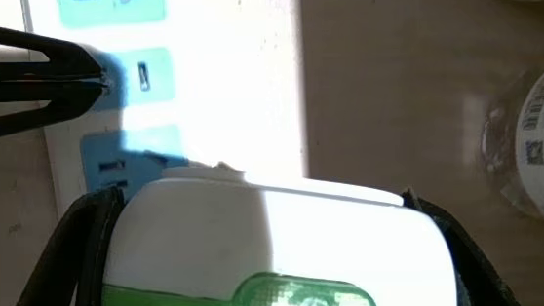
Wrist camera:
Find out if the surface at column 274, row 19 is farther than 140 millimetres from the camera -> Yes
Please estimate how far the surface at column 451, row 96 lies from the surface at column 329, row 42. (Unit: millimeters) Don't use digits. -> Sixty-two millimetres
Based on this photo, what's the distance between the surface at column 170, row 141 and the surface at column 382, row 101 in millimeters? Don't use digits. -> One hundred two millimetres
Where along the depth axis is the surface at column 158, row 73, counting from the camera in millimeters? Don't use digits. -> Two hundred four millimetres
From where the camera is, is the surface at column 329, row 42 the more distant one compared to the surface at column 260, row 299? -> Yes
Is the surface at column 451, row 96 out past 100 millimetres from the camera? -> Yes
